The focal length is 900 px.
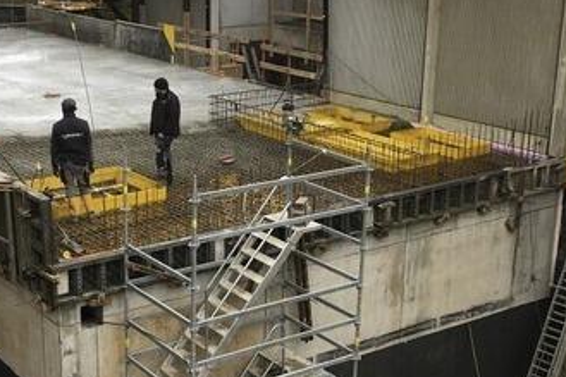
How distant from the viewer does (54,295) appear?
38.6 ft

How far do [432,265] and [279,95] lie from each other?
323 inches

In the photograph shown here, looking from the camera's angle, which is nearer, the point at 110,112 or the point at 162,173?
the point at 162,173

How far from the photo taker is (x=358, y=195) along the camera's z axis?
15804 mm

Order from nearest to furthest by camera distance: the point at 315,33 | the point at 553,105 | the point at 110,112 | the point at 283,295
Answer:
the point at 283,295 < the point at 553,105 < the point at 110,112 < the point at 315,33

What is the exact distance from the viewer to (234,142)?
62.7 ft

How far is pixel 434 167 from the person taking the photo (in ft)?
56.4

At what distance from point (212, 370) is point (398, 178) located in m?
5.17

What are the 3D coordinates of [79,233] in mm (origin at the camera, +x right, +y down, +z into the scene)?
(-3023, 671, 13198)

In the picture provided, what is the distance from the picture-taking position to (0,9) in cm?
3673

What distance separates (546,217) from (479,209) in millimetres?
2036

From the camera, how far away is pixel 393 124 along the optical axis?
64.9 feet

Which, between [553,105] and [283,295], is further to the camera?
[553,105]

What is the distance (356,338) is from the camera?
13.5m

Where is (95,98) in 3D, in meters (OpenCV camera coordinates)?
(-4.83, -2.30, 22.73)

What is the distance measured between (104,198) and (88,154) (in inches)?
34.9

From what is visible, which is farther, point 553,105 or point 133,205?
point 553,105

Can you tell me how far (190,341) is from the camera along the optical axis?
1257 centimetres

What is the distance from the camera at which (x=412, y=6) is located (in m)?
20.3

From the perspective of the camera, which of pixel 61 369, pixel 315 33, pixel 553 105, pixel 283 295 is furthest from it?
pixel 315 33

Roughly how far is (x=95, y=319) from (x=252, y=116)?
8743mm

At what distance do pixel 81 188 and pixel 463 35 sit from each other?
9.58 m

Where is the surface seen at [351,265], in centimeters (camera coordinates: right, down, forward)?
(114, 130, 1540)
